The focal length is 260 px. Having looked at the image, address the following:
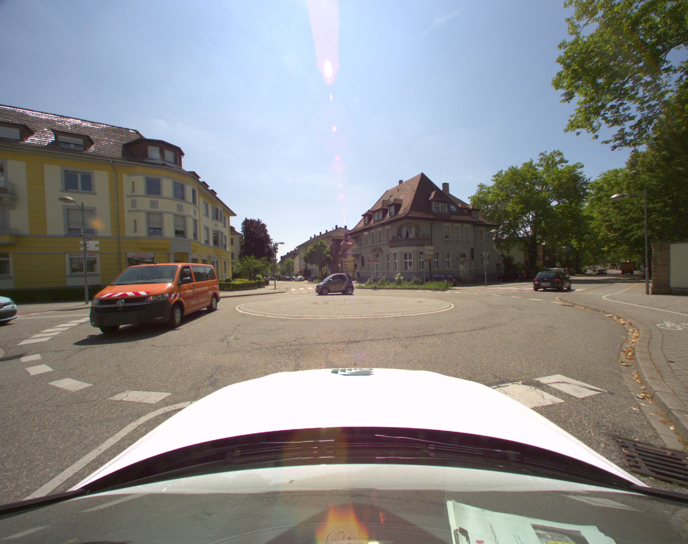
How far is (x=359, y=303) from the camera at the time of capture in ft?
40.3

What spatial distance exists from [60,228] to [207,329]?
75.9 ft

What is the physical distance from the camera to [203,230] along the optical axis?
29801mm

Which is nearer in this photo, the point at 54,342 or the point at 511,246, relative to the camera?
the point at 54,342

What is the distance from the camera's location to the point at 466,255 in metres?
35.7

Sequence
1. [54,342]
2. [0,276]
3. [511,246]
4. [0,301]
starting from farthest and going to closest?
1. [511,246]
2. [0,276]
3. [0,301]
4. [54,342]

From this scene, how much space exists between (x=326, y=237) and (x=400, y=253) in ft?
145

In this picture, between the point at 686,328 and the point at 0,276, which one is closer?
the point at 686,328

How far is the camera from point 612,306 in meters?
9.81

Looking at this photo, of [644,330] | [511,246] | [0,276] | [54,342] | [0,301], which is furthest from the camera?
[511,246]

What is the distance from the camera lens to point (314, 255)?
54184 millimetres

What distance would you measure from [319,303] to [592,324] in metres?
9.81

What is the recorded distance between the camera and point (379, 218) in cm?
3859

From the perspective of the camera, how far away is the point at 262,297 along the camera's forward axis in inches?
694

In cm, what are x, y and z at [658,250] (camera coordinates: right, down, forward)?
(1668, -105, 1387)

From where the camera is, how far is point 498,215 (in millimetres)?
41291

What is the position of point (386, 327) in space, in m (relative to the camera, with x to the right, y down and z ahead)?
(0.97, 1.43, 6.55)

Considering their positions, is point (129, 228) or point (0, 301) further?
point (129, 228)

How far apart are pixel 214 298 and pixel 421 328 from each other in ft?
27.6

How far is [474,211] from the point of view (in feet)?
132

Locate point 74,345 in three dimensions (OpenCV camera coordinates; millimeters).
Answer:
(-6457, 1748, 6052)

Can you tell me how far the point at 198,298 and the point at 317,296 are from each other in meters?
8.96

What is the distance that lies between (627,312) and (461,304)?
5.23 m
